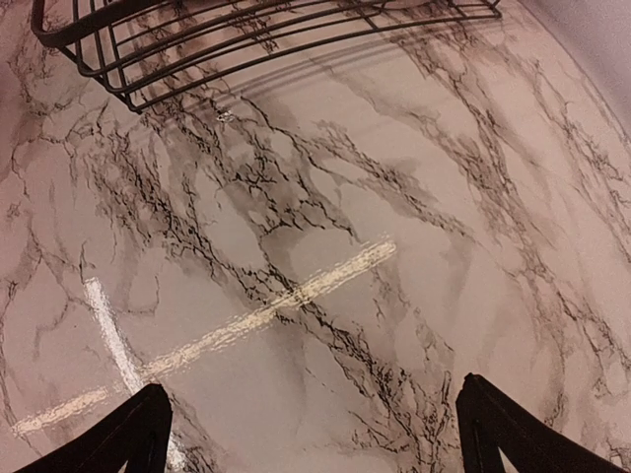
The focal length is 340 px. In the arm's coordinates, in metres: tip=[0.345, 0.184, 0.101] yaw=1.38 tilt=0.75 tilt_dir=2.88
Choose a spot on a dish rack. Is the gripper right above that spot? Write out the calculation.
Dish rack: pixel (161, 59)
Spot straight below the gripper: (300, 370)
Gap right in the image ≈ -0.114 m
Gap up in the image ≈ 0.221 m
Image right, in the arm's axes = (cos(yaw), sin(yaw)) = (cos(1.38), sin(1.38)) = (0.190, 0.982)
Image up, in the arm's axes = (-sin(yaw), cos(yaw)) = (-0.982, 0.190)
Move = gap right × image right + gap up × image up = -0.114 × (0.190, 0.982) + 0.221 × (-0.982, 0.190) = (-0.239, -0.070) m
Target = tip + move = (0.345, 0.184) + (-0.239, -0.070) = (0.106, 0.114) m
Length of the move = √((-0.239)² + (-0.070)²) = 0.249 m
Lined up (within 0.02 m)? 0.249 ≥ 0.02, so no
